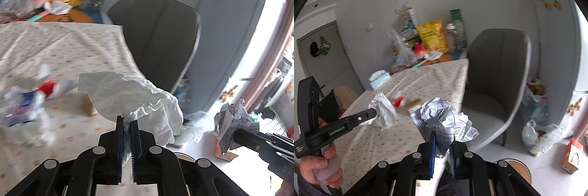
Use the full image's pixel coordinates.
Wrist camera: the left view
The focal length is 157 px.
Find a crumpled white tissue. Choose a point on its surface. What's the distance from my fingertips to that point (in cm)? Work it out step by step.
Where the fingertips would meet: at (124, 121), depth ≈ 13.1 cm
Crumpled white tissue: at (133, 96), depth ≈ 12.0 cm
Ahead = object depth − fingertip depth = 12.0 − 13.1 = -1.1 cm
Right of the fingertips ≈ 0.7 cm
Down from the fingertips ≈ -2.3 cm
Distance = √(ahead² + right² + down²) = √((-1.1)² + 0.7² + (-2.3)²) = 2.6 cm
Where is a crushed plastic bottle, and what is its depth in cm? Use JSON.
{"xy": [21, 111], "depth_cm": 16.8}
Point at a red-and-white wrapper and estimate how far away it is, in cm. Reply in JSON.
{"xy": [52, 88], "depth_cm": 24.9}
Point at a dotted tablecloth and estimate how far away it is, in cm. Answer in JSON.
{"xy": [23, 50], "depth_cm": 34.3}
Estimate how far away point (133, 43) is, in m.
0.772
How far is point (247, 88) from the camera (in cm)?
102.2
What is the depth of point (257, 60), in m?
0.817
